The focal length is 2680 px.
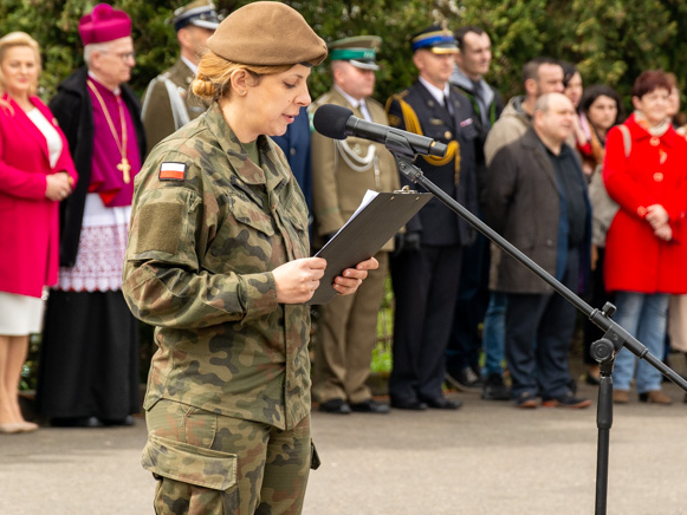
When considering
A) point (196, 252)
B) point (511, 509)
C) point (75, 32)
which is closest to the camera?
point (196, 252)

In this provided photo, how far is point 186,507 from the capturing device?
6617 millimetres

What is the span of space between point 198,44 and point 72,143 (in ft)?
3.32

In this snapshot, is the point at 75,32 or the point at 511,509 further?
the point at 75,32

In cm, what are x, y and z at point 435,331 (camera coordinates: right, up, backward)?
(62, -49, -1794)

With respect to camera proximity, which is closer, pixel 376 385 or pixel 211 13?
pixel 211 13

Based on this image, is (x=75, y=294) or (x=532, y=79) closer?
(x=75, y=294)

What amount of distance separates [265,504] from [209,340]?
514 mm

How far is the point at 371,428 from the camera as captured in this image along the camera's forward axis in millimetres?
16231

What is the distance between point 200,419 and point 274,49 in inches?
37.5

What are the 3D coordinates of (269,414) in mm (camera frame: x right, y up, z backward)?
(-187, -393, -6743)

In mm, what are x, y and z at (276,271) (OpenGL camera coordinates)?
(-167, -34, -6645)

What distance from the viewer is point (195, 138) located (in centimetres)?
680

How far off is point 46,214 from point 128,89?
124 cm

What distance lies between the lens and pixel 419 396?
1808cm

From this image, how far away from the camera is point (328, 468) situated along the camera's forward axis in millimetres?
13829

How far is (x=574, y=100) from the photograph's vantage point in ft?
67.1

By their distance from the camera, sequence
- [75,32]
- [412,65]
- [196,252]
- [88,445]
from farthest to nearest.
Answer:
1. [412,65]
2. [75,32]
3. [88,445]
4. [196,252]

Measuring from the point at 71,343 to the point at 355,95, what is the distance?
267cm

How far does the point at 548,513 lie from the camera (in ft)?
39.7

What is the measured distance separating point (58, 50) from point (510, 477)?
529 cm

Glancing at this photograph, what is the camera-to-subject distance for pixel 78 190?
15686 millimetres

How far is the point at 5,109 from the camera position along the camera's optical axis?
1540 centimetres
